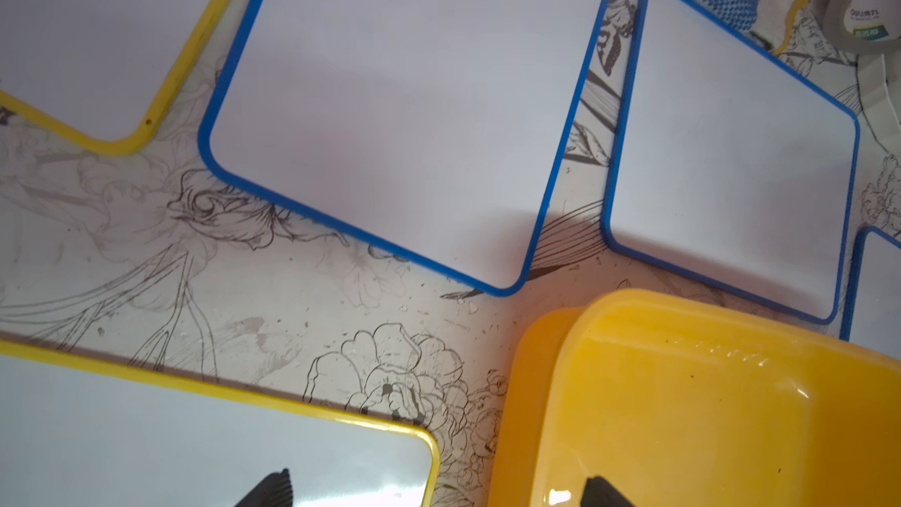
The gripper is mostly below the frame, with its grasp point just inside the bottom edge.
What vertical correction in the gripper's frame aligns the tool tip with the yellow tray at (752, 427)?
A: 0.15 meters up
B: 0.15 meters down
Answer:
B: 0.15 meters down
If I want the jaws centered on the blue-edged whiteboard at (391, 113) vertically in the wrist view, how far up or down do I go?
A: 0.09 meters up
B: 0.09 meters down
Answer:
A: 0.09 meters up
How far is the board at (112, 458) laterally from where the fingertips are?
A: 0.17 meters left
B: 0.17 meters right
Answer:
A: 0.17 meters left
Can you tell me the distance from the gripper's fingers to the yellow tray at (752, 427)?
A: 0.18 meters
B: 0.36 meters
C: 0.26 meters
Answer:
B: 0.36 meters
